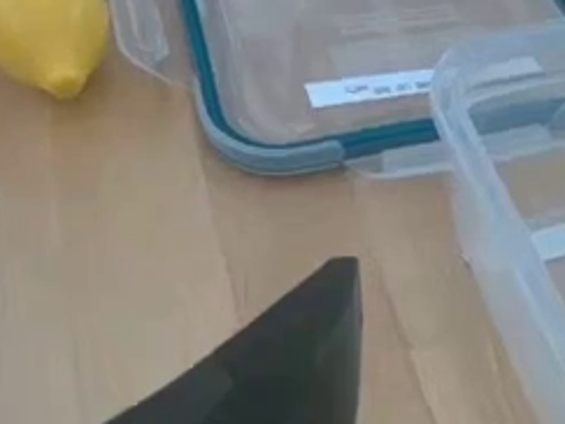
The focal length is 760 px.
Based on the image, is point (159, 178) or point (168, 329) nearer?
point (168, 329)

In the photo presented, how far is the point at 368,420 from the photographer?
21.6 centimetres

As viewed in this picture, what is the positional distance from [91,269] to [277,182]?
0.219 feet

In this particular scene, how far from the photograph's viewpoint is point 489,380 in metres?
0.221

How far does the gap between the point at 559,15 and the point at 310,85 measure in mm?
118

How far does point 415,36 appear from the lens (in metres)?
0.303

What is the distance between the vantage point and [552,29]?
0.704 feet

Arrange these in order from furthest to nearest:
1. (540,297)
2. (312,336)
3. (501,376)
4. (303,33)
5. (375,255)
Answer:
(303,33), (375,255), (501,376), (540,297), (312,336)

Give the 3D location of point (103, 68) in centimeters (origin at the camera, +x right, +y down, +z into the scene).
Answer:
(-6.6, -5.4, 29.7)

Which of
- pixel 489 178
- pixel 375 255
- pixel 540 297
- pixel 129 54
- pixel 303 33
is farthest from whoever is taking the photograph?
pixel 303 33

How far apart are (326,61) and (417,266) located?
0.307 ft

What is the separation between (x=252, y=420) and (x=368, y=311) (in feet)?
0.573

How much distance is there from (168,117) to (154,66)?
1.9 cm

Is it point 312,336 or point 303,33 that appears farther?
point 303,33

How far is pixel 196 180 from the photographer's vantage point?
268mm

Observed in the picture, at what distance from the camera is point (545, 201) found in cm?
26.1

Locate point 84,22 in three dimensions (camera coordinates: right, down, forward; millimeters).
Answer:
(-66, -65, 269)

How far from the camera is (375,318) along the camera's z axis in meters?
0.235

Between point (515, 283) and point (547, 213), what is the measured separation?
0.312 ft

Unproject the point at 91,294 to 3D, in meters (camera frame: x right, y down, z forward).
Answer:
(-0.057, 0.025, 0.242)

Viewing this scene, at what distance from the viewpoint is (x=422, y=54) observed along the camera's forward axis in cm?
29.6

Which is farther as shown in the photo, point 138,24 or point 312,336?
point 138,24

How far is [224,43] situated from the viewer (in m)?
0.298
